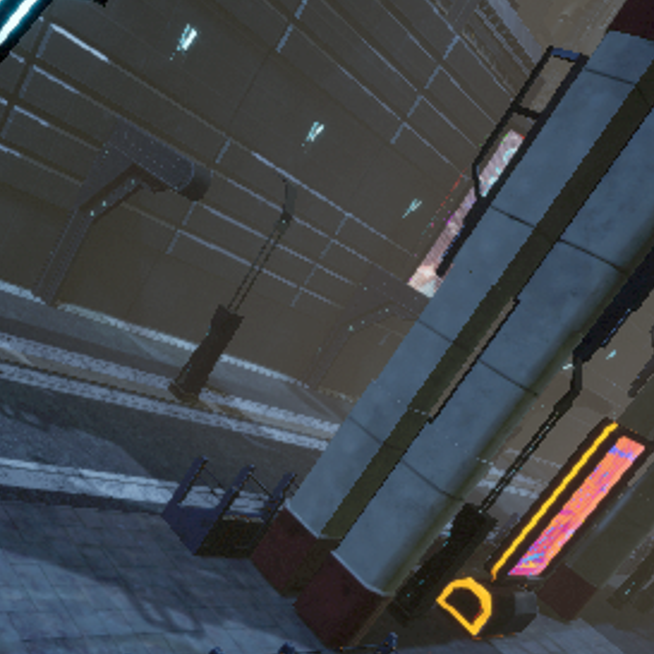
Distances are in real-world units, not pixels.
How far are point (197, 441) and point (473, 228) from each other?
7.51 m

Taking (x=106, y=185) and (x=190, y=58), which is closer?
(x=106, y=185)

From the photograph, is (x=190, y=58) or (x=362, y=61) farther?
(x=362, y=61)

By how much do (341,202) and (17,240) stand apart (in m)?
11.2

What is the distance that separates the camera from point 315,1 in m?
21.5

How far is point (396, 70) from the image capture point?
81.6 feet

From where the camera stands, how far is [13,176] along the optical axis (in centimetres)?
1771

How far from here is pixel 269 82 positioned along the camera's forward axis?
21993 mm

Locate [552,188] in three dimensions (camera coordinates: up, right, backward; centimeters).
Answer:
(174, 285, -1131)

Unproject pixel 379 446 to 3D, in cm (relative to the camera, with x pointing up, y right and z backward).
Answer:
(-184, 71, -1164)

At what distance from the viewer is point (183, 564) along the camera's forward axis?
11033mm

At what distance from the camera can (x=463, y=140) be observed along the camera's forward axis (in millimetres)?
28617

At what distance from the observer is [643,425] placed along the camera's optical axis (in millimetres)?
20311

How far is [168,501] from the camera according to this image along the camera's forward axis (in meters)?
12.0

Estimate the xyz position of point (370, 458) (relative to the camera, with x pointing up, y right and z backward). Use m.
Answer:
(-2.03, 0.58, -11.67)

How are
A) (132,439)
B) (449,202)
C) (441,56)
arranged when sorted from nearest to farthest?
(132,439) < (441,56) < (449,202)

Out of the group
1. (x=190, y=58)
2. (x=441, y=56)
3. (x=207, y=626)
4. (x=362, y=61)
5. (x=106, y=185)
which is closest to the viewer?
(x=207, y=626)

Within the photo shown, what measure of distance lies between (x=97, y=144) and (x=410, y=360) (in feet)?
37.1

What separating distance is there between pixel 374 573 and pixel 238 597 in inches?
80.9

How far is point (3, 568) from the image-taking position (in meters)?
8.30

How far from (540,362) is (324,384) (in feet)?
67.7

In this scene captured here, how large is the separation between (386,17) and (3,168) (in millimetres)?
11843

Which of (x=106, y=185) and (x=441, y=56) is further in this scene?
(x=441, y=56)
